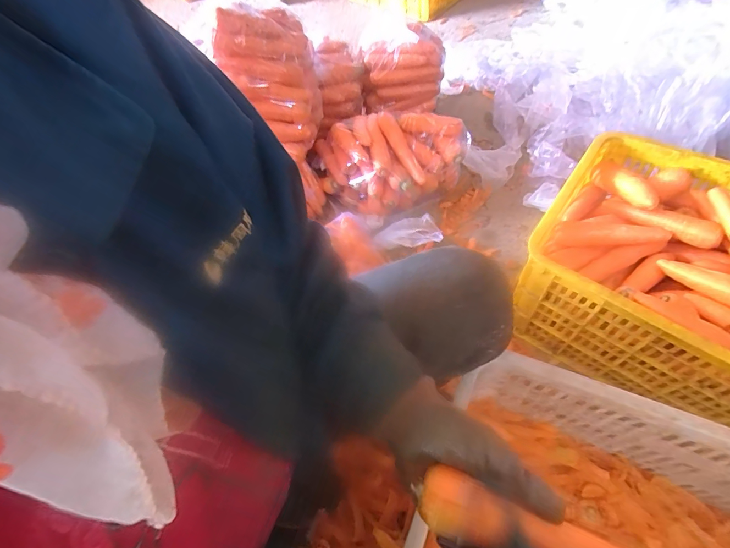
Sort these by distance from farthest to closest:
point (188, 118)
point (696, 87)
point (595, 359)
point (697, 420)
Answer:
point (696, 87)
point (595, 359)
point (697, 420)
point (188, 118)

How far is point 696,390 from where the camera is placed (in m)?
0.616

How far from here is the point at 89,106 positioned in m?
0.159

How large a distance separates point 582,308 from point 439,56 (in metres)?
0.849

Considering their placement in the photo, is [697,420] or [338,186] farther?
[338,186]

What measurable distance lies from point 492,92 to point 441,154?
21.20 inches

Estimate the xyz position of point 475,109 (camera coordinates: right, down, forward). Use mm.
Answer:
(397, -590, 1341)

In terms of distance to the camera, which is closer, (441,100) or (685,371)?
(685,371)

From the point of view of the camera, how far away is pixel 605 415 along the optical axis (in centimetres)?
52.7

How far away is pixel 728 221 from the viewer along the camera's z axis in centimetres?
60.2

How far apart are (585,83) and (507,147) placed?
0.317 metres

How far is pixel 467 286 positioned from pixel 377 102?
3.190 feet

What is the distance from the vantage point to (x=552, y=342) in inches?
31.18

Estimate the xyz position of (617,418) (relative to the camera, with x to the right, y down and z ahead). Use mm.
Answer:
(350, 200, 519)

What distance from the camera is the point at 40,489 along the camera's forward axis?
4.40 inches

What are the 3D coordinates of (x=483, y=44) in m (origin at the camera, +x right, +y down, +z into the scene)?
(0.453, -0.878, 1.433)

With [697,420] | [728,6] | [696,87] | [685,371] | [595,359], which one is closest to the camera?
[697,420]

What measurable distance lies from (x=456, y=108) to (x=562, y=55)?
359 millimetres

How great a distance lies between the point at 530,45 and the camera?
1.246 metres

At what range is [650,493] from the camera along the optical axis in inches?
24.27

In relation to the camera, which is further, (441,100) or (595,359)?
(441,100)

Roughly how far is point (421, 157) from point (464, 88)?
23.89 inches

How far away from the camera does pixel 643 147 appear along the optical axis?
0.735 m
